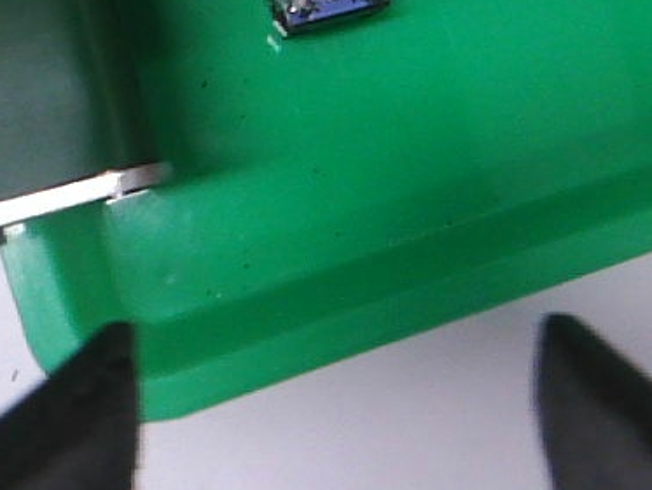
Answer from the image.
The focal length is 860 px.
### Say whether the green tray at pixel column 582, row 88 is less than 0.3m from the pincer tips. Write 1 for yes and 0 for no.
1

